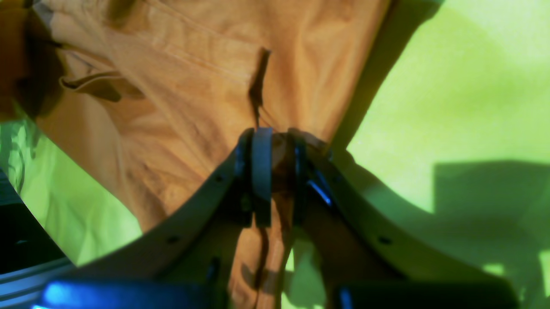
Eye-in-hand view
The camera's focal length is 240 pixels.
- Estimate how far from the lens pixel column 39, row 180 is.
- 25.5 cm
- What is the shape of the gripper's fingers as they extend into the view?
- They are long and taper towards narrow tips.
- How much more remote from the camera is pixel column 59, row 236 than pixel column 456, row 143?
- 14.2 cm
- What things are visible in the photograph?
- A piece of orange-brown fabric, a pale green surface and a dark gripper are visible.
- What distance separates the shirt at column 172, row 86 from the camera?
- 15.4 cm
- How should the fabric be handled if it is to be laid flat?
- It should be grasped gently near an edge and drawn outward slowly so that the folds open without bunching.
